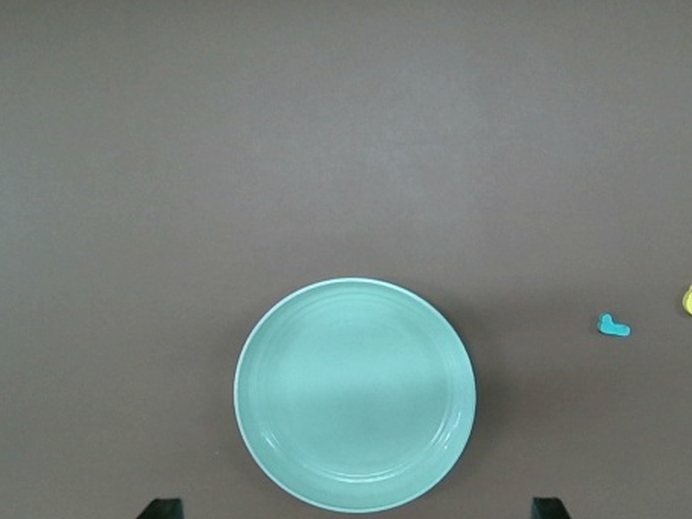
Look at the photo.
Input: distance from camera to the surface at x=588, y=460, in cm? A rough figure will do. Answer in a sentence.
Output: The distance from the camera to the surface at x=588, y=460 is 48 centimetres.
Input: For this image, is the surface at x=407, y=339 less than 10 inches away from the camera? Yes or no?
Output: no
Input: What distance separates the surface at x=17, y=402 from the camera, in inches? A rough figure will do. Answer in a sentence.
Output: Relative to the camera, the surface at x=17, y=402 sits at a depth of 21 inches.
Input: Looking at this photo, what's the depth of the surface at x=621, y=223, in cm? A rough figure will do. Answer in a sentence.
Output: The z-distance from the camera to the surface at x=621, y=223 is 47 centimetres.
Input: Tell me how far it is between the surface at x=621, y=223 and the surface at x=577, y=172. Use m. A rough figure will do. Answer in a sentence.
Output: The actual distance between the surface at x=621, y=223 and the surface at x=577, y=172 is close to 0.06 metres.
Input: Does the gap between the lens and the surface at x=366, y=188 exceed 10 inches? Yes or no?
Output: yes
